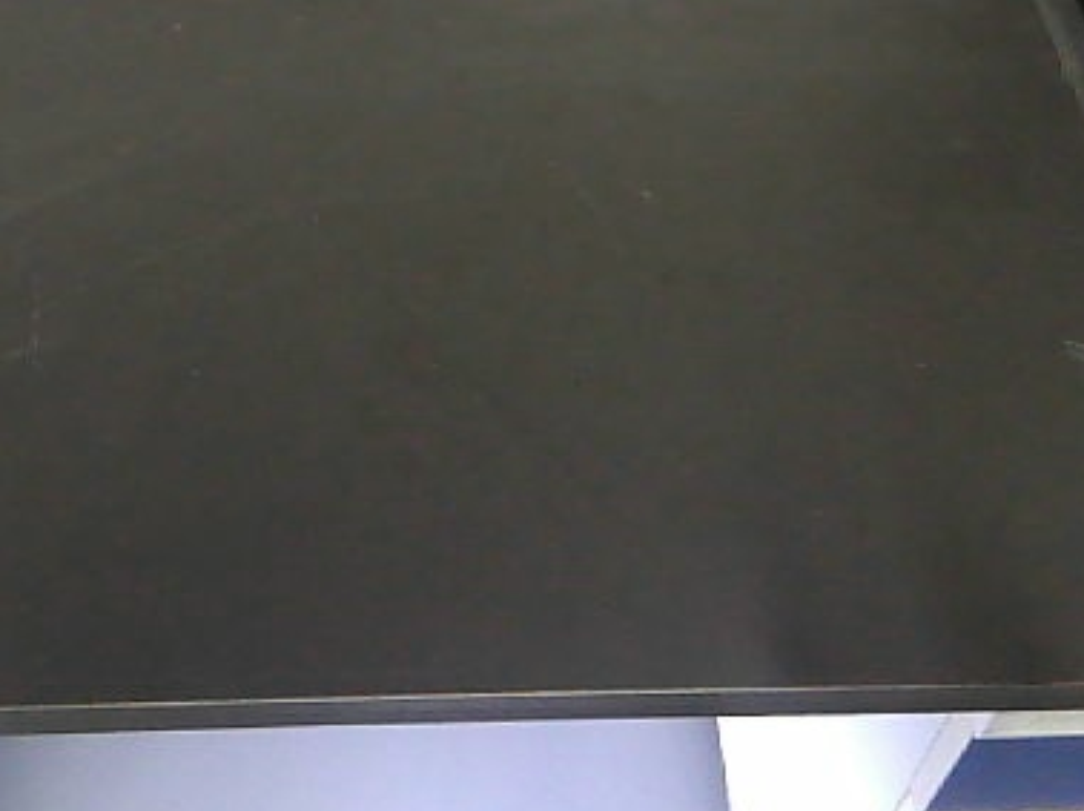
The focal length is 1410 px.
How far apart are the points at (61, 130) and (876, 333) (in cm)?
43.5
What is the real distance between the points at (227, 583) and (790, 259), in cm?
30.8
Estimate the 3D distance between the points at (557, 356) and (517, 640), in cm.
14.9
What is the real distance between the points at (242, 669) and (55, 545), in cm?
10.1
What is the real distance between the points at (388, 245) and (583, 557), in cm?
20.0
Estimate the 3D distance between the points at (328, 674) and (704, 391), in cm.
21.0
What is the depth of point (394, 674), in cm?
55.3
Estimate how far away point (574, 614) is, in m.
0.568
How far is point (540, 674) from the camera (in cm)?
55.1
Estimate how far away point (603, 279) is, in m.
0.683
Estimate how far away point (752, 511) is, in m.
0.597
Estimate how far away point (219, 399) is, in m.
0.638
